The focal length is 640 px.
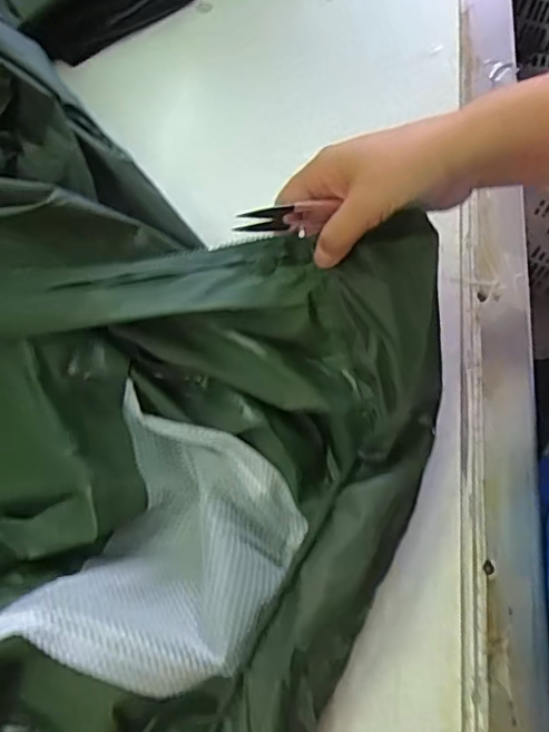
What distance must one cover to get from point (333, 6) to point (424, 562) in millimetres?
523

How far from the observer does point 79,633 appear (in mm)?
327

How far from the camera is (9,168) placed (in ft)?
1.386

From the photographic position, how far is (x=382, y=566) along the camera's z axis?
1.154 ft

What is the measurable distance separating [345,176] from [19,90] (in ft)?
0.799

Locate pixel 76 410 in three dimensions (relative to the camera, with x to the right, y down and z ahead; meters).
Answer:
(-0.118, 0.026, 0.383)

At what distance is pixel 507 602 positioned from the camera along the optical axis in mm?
390

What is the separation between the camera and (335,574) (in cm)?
33.4

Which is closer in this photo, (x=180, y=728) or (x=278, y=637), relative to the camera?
(x=278, y=637)

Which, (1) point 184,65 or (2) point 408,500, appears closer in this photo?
(2) point 408,500

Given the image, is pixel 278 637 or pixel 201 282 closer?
pixel 278 637

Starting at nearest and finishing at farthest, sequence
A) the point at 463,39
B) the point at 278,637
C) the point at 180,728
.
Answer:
the point at 278,637 < the point at 180,728 < the point at 463,39

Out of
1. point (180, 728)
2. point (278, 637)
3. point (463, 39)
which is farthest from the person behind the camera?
point (463, 39)

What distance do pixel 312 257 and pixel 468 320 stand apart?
138mm

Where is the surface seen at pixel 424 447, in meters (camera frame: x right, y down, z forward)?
(0.084, 0.045, 0.365)

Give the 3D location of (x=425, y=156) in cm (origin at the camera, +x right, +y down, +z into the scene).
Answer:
(8.3, -11.4, 34.0)

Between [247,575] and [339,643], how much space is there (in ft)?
0.192

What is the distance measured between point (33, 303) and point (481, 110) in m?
0.276

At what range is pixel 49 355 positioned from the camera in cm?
38.7

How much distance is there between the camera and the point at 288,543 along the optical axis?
399 mm

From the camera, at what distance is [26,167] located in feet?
1.409

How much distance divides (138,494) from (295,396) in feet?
0.363

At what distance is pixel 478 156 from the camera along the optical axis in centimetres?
34.2
